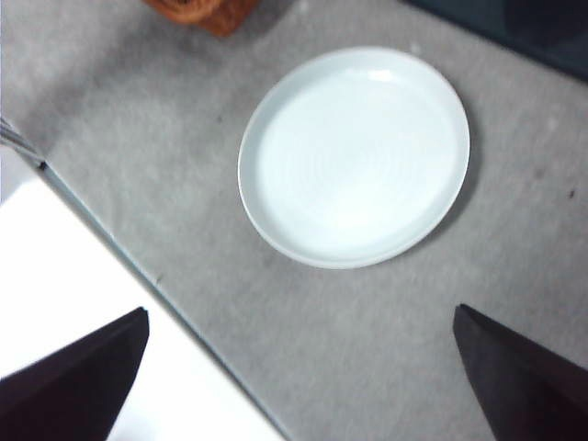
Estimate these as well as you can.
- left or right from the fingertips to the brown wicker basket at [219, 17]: left
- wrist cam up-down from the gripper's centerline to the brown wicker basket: up by 11 centimetres
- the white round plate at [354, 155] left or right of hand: right
